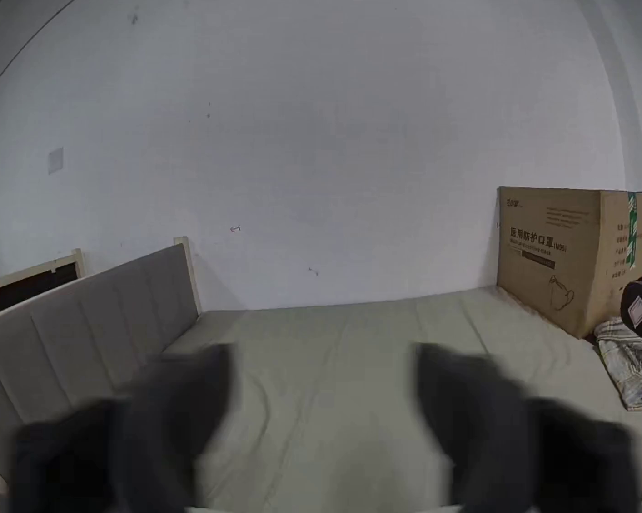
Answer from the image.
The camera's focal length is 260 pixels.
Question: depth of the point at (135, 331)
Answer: 693 mm

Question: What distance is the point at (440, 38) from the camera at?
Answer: 856 mm

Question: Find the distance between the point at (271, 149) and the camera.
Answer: 1028 mm

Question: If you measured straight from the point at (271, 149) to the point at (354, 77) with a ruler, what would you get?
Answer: 489 mm

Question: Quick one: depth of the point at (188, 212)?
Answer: 1098 mm

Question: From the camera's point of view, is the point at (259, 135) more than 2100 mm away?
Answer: no

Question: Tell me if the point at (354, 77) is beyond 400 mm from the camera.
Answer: yes

